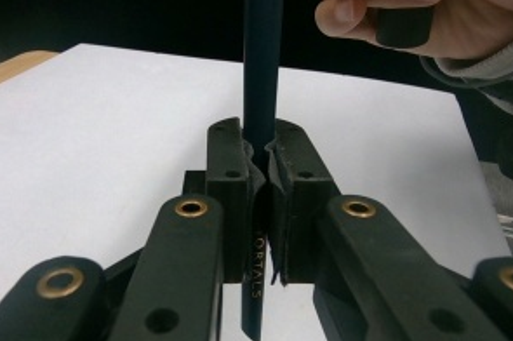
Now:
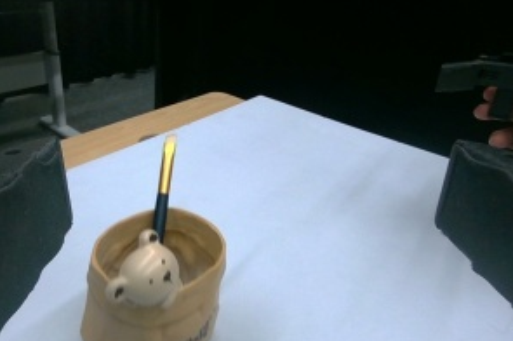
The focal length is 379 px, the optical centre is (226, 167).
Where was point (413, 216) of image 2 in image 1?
hidden
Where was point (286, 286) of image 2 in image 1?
hidden
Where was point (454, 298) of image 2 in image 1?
hidden
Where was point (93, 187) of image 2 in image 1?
out of view
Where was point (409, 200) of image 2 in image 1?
hidden
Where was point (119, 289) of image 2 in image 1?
out of view
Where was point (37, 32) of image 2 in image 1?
out of view
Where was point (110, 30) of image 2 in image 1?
out of view
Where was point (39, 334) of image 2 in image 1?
out of view
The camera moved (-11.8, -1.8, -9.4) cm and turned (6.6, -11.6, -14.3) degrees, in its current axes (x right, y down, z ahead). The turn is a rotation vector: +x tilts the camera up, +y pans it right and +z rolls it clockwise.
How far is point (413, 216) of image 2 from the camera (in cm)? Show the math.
Same point in image 1: hidden, so can't triangulate
Depth by eye: about 41.4 cm
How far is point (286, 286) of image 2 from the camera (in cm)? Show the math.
Same point in image 1: hidden, so can't triangulate
Depth by eye: about 30.3 cm
